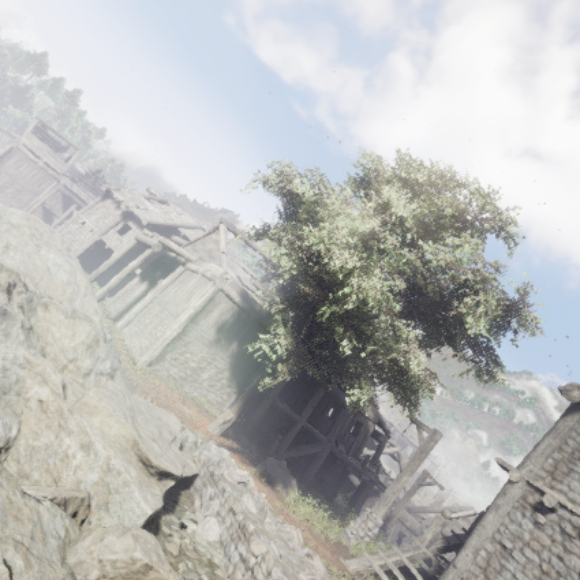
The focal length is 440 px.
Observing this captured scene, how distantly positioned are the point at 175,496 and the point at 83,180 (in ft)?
163

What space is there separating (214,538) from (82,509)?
310 cm

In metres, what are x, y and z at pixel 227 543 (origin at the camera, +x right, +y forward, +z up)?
(-1.16, 8.91, -4.73)

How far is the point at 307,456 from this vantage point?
85.9ft

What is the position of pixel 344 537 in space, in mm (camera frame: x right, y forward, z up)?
(1875, 15575, -8154)

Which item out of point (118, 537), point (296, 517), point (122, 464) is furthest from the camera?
point (296, 517)

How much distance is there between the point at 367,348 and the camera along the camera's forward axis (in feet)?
40.1

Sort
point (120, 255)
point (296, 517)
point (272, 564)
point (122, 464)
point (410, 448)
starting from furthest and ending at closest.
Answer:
point (410, 448) → point (120, 255) → point (296, 517) → point (272, 564) → point (122, 464)

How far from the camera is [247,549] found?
8.48 m

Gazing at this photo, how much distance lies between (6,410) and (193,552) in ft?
13.4

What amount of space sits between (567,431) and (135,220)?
1140 inches

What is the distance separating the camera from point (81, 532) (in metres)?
6.10

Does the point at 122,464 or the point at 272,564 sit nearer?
the point at 122,464

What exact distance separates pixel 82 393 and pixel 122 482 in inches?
105

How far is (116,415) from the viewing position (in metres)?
8.34

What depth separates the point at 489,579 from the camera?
36.8 feet

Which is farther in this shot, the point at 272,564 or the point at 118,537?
the point at 272,564

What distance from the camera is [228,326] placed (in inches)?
869

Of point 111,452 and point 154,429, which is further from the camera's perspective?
point 154,429

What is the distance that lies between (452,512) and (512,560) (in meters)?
27.2

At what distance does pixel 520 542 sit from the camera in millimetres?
11326

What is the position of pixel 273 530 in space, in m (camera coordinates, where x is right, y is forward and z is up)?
(-0.33, 10.27, -5.20)

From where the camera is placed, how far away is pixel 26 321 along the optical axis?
30.7 feet
